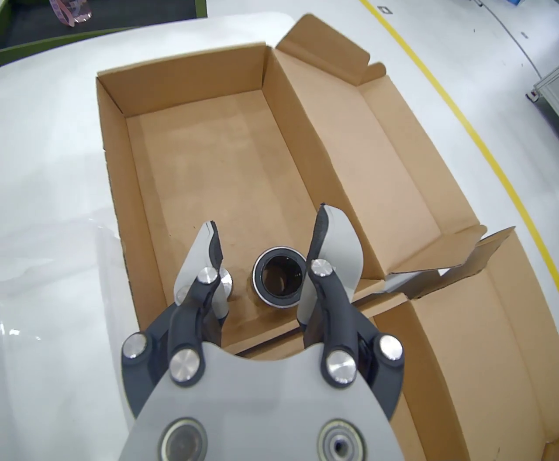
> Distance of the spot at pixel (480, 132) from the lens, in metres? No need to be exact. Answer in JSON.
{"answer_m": 1.27}
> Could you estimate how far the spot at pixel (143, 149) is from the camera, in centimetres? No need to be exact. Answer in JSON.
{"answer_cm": 27}
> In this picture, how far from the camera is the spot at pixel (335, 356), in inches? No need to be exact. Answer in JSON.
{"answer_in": 2}
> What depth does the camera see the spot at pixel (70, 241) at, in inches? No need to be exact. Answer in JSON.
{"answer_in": 9}
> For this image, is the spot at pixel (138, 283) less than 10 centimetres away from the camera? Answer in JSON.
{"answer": false}
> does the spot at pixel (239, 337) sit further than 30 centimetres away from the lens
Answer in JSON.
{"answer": false}
